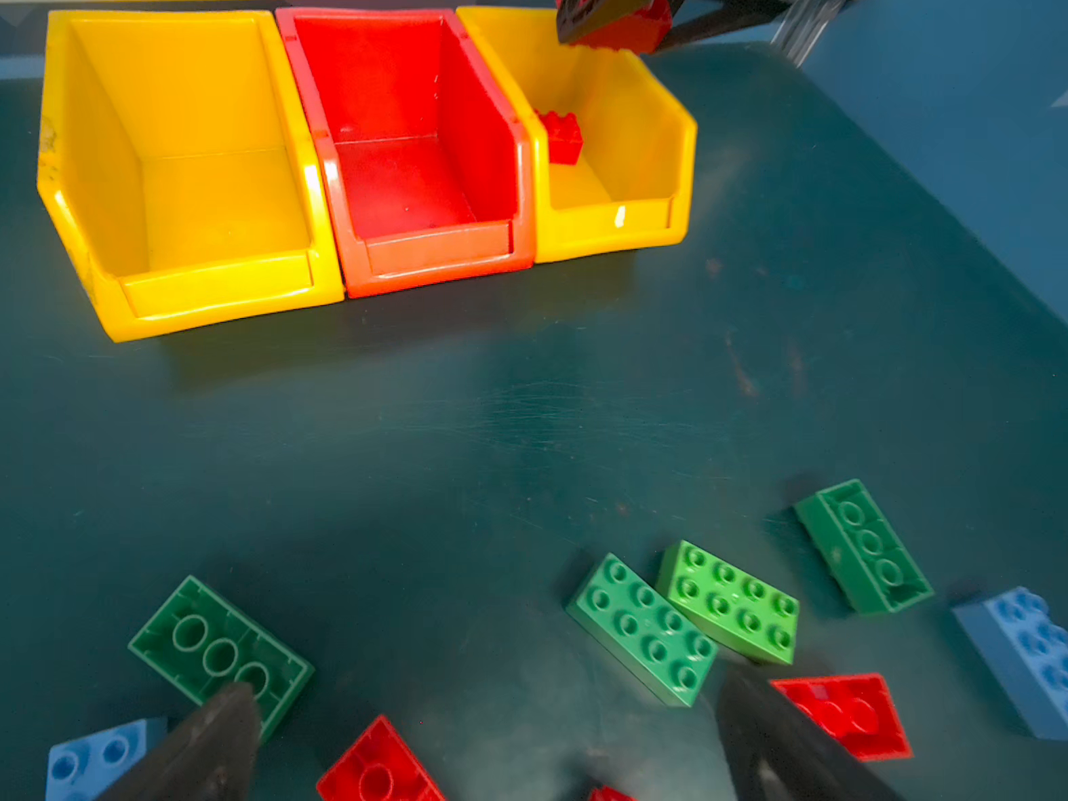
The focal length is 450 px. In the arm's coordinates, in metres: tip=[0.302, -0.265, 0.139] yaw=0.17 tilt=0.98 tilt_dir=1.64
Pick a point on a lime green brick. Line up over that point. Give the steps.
Lime green brick: pixel (734, 607)
Where the gripper would land: (428, 697)
Gap right in the image ≈ 0.149 m
Gap up in the image ≈ 0.036 m
Image right, in the arm's axes = (cos(yaw), sin(yaw)) = (cos(0.17), sin(0.17)) = (0.986, 0.169)
Image up, in the arm's axes = (-sin(yaw), cos(yaw)) = (-0.169, 0.986)
Move = gap right × image right + gap up × image up = 0.149 × (0.986, 0.169) + 0.036 × (-0.169, 0.986) = (0.141, 0.061) m
Goal = tip + move = (0.302, -0.265) + (0.141, 0.061) = (0.443, -0.204) m
Length of the move = √(0.141² + 0.061²) = 0.154 m
Already lined up (within 0.02 m)? 0.154 ≥ 0.02, so no
